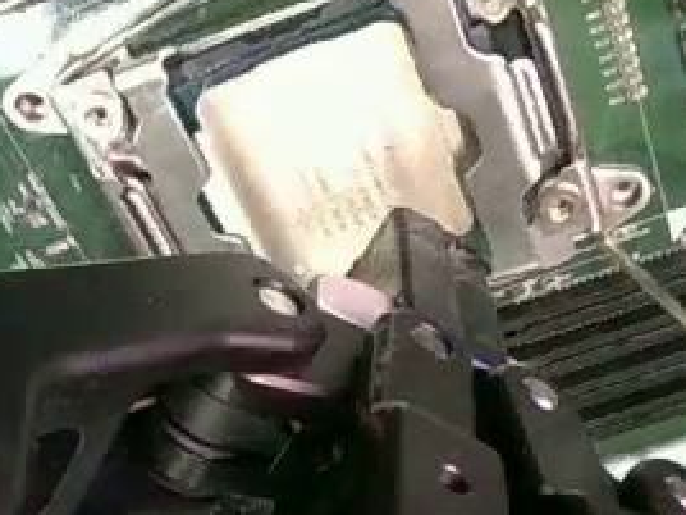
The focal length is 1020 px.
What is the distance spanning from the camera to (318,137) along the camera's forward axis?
180 millimetres

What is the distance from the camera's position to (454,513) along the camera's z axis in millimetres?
87

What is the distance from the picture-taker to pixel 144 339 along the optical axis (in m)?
0.10

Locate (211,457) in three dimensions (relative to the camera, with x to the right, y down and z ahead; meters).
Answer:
(-0.014, 0.022, 0.109)

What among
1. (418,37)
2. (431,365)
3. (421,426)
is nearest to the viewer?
(421,426)

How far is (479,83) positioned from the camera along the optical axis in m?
0.18

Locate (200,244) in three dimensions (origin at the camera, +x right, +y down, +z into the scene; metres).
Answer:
(-0.027, -0.002, 0.192)

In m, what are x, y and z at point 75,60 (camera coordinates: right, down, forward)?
(-0.047, -0.034, 0.180)

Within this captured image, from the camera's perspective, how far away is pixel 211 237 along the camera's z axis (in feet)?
0.63

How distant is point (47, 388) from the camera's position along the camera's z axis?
8.3 cm

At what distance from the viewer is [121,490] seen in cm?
10.4

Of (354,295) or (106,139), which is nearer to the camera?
(354,295)

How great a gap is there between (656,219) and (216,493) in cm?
12.2

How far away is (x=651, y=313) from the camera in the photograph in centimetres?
20.7

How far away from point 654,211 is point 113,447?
127mm

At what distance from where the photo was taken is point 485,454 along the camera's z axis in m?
0.10

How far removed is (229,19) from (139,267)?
0.08m

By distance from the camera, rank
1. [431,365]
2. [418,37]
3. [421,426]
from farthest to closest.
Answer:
[418,37] → [431,365] → [421,426]

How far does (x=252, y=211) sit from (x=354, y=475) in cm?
9.9

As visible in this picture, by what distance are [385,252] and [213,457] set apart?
52 mm

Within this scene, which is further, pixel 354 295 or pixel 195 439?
pixel 354 295

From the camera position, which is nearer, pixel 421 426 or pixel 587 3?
pixel 421 426

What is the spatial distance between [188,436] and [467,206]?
94 millimetres
